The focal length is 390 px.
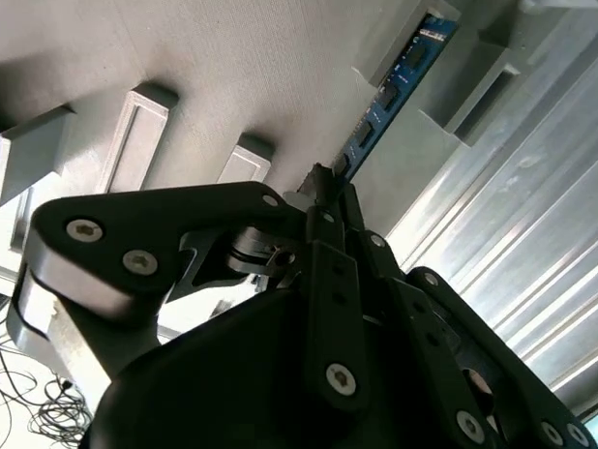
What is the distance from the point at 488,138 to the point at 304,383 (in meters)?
0.16

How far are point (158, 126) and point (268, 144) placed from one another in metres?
0.05

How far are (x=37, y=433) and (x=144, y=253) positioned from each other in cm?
195.0

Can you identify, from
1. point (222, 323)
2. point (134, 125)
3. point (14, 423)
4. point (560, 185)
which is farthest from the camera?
point (14, 423)

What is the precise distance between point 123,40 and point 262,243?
106 millimetres

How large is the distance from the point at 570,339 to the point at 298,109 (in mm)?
234

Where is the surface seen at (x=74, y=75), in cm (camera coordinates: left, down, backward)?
(9.4, -6.2, -15.9)

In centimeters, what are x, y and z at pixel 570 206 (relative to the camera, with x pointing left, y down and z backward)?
(-14.3, -0.9, -19.9)

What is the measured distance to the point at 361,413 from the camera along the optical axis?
0.06 m

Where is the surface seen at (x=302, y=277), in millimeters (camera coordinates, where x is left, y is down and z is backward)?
(-1, 13, -94)

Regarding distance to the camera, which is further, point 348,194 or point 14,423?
point 14,423

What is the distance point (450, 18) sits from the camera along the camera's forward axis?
0.13 meters

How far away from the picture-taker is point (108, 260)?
0.07 metres

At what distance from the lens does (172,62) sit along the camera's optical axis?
0.511 feet

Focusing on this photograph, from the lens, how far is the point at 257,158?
0.17 meters

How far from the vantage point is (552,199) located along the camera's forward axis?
197 millimetres

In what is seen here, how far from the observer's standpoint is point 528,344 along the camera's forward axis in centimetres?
25.2

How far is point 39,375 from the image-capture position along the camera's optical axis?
4.485ft

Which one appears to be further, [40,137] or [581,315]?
[581,315]

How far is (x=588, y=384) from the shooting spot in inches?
10.65

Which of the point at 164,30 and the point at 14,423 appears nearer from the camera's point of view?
the point at 164,30

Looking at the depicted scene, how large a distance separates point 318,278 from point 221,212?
0.03 meters

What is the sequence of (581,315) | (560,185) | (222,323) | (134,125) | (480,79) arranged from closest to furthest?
(222,323) < (480,79) < (134,125) < (560,185) < (581,315)
